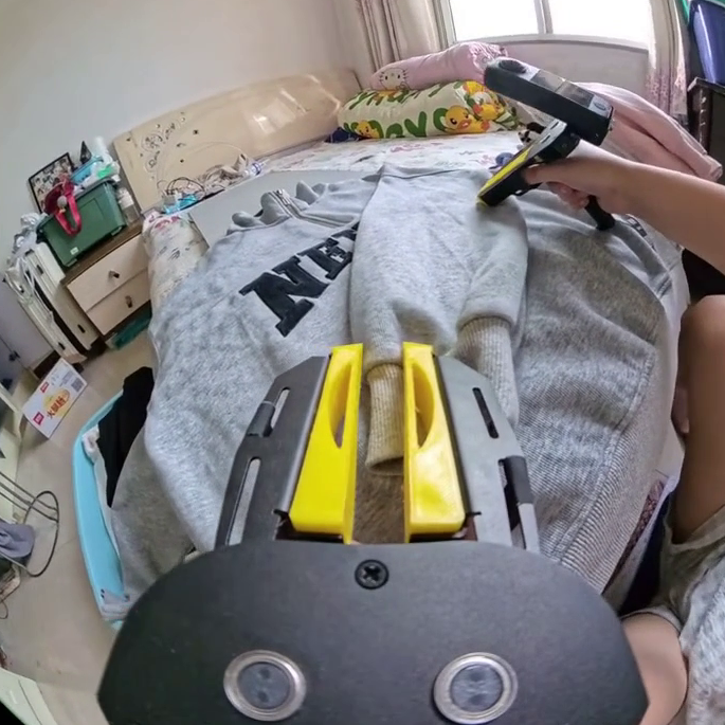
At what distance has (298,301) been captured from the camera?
1.666 ft

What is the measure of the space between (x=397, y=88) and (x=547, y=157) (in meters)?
2.95

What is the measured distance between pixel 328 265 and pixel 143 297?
2.65 metres

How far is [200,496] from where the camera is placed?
310 millimetres

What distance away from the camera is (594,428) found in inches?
9.07

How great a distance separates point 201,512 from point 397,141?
2605mm

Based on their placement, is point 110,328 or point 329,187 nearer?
point 329,187

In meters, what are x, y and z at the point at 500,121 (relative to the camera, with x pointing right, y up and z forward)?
(1.164, 2.050, 1.842)

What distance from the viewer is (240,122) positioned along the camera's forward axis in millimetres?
2580

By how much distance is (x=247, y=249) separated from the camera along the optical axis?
0.76 meters

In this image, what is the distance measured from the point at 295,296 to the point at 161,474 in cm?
35.8

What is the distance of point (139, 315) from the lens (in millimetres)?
2342

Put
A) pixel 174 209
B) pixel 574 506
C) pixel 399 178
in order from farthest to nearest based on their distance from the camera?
pixel 174 209 > pixel 399 178 > pixel 574 506

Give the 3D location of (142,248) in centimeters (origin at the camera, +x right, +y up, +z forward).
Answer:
(-194.0, 95.1, 206.5)

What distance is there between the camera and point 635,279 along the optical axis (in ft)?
1.08

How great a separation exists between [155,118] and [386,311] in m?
3.80

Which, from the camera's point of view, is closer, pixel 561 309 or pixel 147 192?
pixel 561 309

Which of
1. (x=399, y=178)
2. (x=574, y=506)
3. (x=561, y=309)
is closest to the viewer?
(x=574, y=506)

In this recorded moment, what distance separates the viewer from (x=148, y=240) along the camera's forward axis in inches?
73.96

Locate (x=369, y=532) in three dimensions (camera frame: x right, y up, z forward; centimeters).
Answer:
(0.5, -14.9, 23.8)

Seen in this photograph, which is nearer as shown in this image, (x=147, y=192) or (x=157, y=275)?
(x=157, y=275)

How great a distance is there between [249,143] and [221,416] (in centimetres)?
369.7

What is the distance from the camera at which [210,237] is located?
3.430 ft
